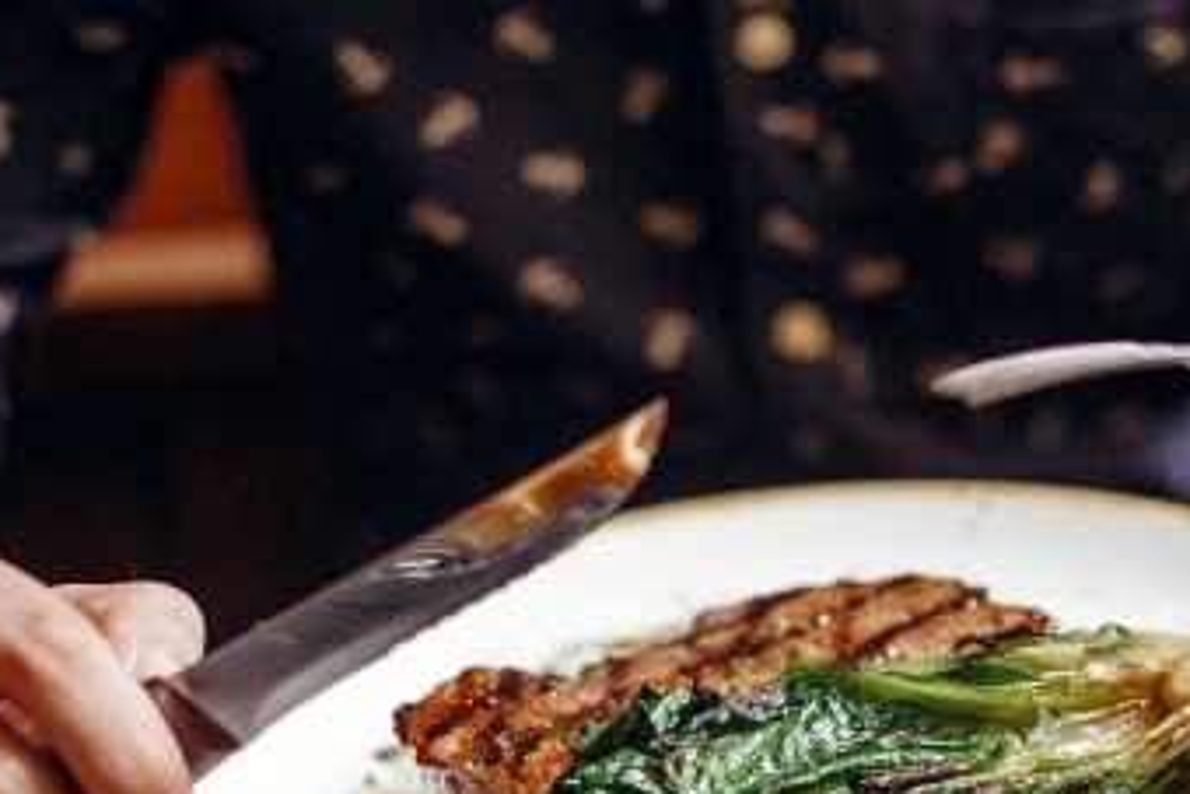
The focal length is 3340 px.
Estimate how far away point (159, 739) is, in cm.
58.8
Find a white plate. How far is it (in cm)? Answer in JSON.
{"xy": [771, 547], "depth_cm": 77.8}
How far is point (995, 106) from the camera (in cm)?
87.1
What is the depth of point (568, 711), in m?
0.679
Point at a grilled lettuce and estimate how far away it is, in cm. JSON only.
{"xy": [925, 767], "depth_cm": 65.1}
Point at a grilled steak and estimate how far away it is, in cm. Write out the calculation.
Pixel: (719, 645)
Opposite edges: (432, 771), (1034, 610)
Size in the image = sqrt((1034 - 432)**2 + (771 - 610)**2) = 623 px
Real size ~ 12.9 cm
Depth = focal length * real size / size in the image = 3340 * 12.9 / 623 = 69.2 cm
